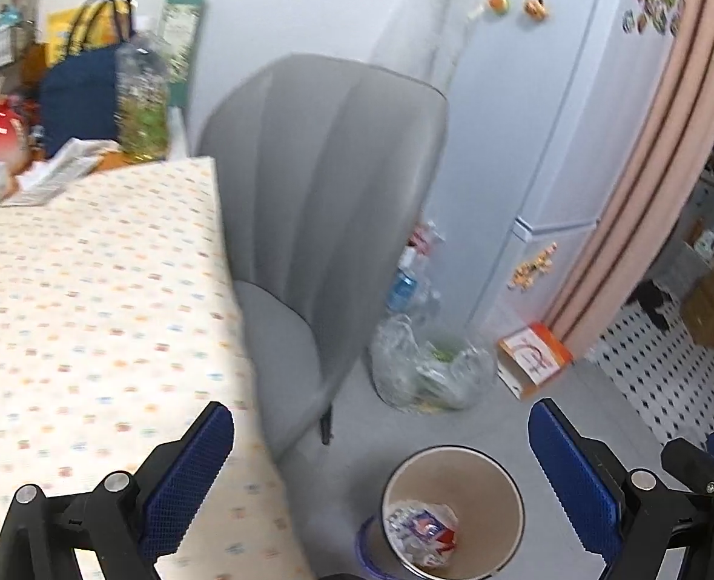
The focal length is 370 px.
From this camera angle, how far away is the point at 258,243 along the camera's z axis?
718 millimetres

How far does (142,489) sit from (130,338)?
0.774 feet

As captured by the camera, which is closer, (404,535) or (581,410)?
(404,535)

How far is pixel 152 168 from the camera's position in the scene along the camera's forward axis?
1.499 ft

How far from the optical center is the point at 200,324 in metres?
0.285

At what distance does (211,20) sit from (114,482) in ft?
3.264

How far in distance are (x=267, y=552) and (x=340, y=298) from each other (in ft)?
1.425

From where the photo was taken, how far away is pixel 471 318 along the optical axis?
3.675ft

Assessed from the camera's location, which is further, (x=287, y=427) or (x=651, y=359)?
(x=651, y=359)

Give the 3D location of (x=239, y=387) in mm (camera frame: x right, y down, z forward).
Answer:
(-87, 70, 257)

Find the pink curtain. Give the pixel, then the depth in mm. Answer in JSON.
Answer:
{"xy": [676, 124], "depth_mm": 715}

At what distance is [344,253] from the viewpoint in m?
0.573

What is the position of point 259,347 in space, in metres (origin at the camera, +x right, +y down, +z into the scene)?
(-0.175, 0.101, 0.646)

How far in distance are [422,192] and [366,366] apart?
83.1 cm

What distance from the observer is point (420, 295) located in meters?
1.122

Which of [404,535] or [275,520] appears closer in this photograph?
[275,520]

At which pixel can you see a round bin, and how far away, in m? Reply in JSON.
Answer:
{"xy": [506, 493], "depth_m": 0.532}

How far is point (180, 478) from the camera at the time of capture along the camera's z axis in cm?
7.5

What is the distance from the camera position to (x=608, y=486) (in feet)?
0.197

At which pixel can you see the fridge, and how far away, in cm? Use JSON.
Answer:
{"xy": [548, 94], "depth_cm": 70.0}
